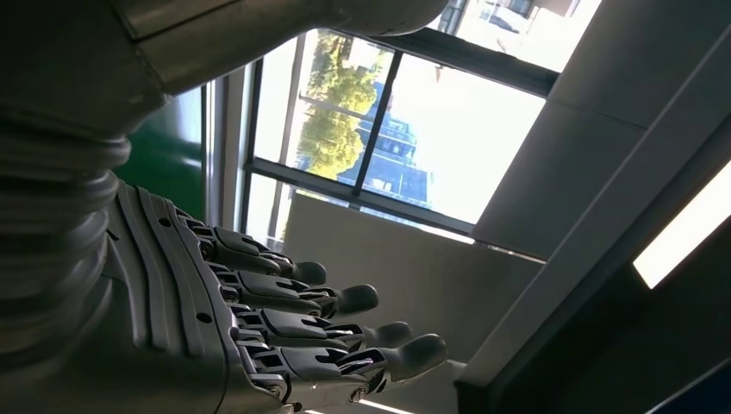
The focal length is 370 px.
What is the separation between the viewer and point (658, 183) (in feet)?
8.650

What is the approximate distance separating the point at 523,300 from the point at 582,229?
818mm

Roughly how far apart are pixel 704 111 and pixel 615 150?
51.7 centimetres

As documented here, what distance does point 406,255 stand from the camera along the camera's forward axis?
3113 millimetres

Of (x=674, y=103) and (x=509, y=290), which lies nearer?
(x=674, y=103)

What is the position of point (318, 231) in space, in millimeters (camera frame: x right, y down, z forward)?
(-383, 165, 3035)

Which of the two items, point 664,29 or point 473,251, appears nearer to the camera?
point 664,29

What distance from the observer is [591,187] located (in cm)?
277.4

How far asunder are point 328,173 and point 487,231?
1.398 metres

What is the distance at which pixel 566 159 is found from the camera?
269.4 cm

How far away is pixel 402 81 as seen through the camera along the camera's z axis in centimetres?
268.6

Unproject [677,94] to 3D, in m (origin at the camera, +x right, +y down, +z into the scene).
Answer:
(1.989, -0.744, 2.341)

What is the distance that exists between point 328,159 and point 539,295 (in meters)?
2.178

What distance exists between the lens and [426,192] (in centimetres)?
306.5

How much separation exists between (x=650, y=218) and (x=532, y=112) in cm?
117.6

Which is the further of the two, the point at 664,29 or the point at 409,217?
the point at 409,217

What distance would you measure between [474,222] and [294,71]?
187.9 cm

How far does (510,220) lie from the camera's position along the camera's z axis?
9.770 ft

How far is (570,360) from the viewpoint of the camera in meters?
3.324

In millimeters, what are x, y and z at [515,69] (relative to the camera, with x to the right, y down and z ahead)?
(1049, -996, 2593)

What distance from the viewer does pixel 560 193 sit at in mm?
2827
